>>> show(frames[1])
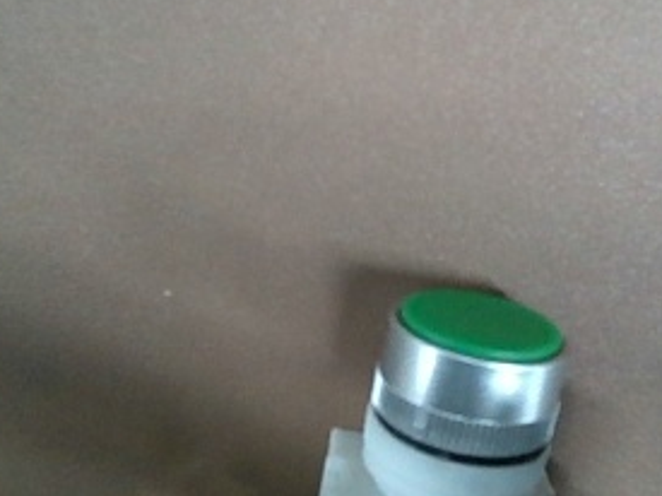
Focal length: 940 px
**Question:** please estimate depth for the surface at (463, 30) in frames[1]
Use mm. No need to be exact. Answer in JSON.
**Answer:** {"estimate_mm": 137}

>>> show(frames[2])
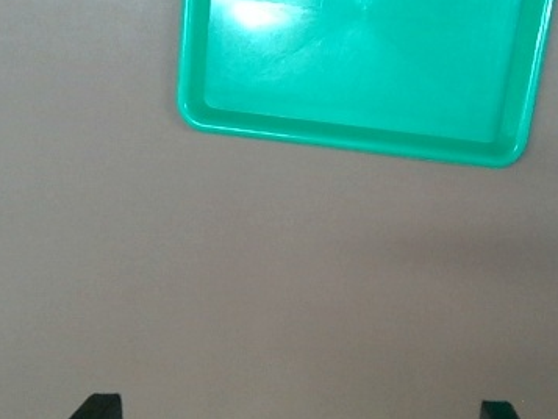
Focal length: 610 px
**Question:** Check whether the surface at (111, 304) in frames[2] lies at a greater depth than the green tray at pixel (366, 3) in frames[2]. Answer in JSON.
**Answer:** {"estimate": true}

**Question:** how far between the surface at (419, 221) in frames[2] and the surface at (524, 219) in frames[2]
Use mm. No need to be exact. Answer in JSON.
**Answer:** {"estimate_mm": 109}

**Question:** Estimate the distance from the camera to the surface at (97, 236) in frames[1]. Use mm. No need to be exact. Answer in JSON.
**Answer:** {"estimate_mm": 148}

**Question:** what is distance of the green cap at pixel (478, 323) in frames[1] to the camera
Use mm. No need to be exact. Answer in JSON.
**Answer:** {"estimate_mm": 135}

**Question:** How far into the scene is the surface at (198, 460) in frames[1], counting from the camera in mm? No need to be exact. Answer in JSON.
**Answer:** {"estimate_mm": 158}

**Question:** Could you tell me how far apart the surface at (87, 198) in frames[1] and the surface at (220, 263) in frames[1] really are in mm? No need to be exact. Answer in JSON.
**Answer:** {"estimate_mm": 22}

